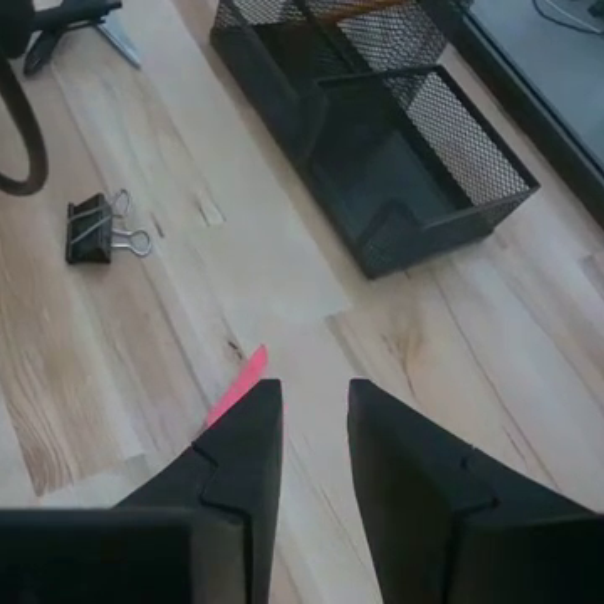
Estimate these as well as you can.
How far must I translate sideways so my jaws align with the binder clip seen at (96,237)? 9.0 cm to the left
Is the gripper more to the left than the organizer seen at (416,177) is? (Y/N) Y
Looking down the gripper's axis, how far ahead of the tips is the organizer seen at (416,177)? 27.1 cm
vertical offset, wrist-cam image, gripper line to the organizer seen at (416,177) 0.8 cm up
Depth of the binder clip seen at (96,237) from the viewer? 25.8 cm
